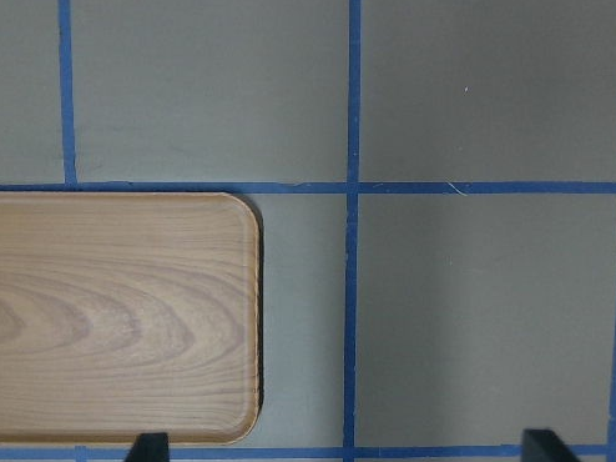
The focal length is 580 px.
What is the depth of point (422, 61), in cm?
49.2
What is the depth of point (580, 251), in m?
0.512
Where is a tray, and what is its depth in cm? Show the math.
Position in the image: (91, 317)
Endpoints: (78, 194), (78, 441)
Size in pixels = 441 - 194 = 247 px
Real size ≈ 22.2 cm
Depth = focal length * real size / size in pixels = 580 * 22.2 / 247 = 52.1 cm
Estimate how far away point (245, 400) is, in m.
0.519
